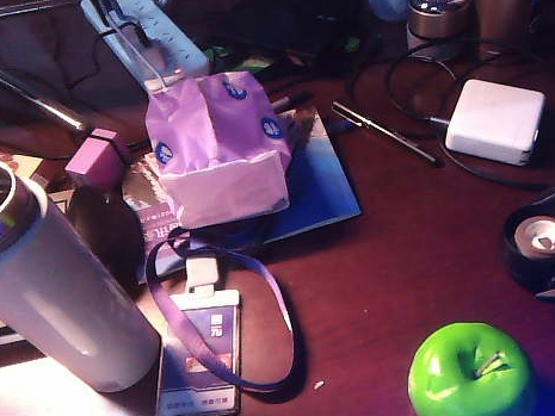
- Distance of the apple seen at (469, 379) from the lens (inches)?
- 13.2 inches
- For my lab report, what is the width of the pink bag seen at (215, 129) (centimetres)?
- 11.6 centimetres
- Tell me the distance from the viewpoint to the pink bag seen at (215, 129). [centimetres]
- 44.7 centimetres
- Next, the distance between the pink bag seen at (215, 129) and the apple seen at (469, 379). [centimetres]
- 27.9 centimetres
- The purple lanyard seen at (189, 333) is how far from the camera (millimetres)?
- 435 millimetres
